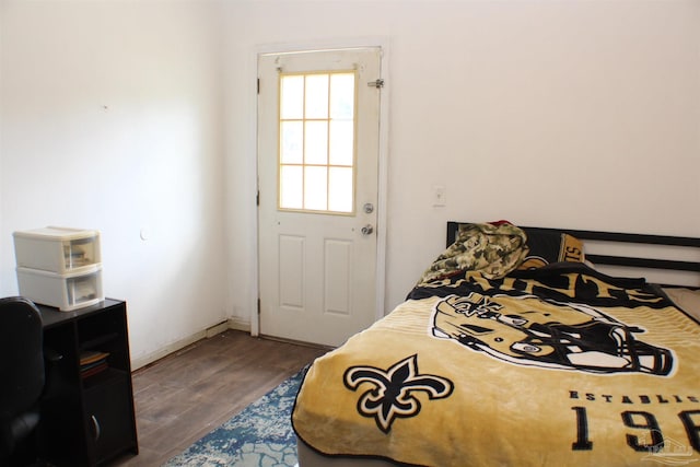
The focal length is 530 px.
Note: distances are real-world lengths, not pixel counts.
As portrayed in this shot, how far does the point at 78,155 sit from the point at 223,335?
1751mm

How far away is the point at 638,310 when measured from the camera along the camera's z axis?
2.43 m

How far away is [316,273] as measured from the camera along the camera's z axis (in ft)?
12.3

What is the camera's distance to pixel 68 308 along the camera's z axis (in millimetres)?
2193

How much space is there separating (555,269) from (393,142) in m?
1.32

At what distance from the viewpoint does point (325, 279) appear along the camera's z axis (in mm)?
3730

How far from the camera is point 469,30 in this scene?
3213mm

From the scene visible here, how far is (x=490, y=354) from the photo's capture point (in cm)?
181

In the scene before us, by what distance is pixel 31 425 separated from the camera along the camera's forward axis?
5.80ft

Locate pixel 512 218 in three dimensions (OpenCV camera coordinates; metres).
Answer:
(1.00, -0.09, 3.24)

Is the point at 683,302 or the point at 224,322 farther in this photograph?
the point at 224,322

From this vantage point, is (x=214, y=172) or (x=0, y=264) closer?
(x=0, y=264)

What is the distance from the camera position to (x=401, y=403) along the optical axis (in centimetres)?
153

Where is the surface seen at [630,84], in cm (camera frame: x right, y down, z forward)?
(156, -83, 292)

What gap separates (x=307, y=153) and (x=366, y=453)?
8.07 feet

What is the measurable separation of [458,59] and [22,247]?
8.47 feet

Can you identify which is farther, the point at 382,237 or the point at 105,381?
the point at 382,237

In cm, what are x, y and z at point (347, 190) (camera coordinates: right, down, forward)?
(-2, -29, 360)

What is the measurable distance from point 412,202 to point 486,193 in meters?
0.48

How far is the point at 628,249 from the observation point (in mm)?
3012

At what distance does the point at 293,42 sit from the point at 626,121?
2171 mm

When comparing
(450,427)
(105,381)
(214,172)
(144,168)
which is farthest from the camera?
(214,172)

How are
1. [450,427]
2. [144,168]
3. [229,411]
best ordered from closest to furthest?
[450,427] → [229,411] → [144,168]
